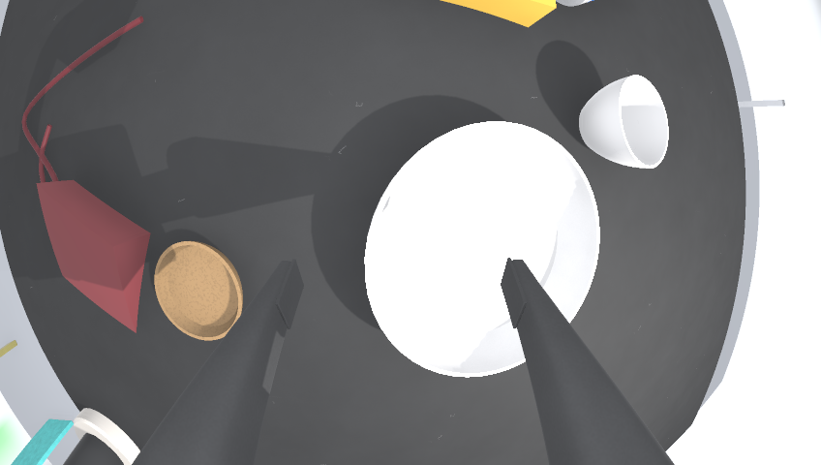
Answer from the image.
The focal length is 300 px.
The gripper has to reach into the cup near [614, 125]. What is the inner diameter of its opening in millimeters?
Around 55 millimetres.
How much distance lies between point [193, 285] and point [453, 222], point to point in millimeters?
Around 158 millimetres.
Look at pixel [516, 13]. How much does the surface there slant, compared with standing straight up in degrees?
Around 0°.
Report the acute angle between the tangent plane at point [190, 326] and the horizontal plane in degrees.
Around 72°.
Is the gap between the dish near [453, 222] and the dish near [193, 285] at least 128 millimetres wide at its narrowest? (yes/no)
No.
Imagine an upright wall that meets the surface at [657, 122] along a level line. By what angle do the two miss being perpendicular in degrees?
Around 87°.
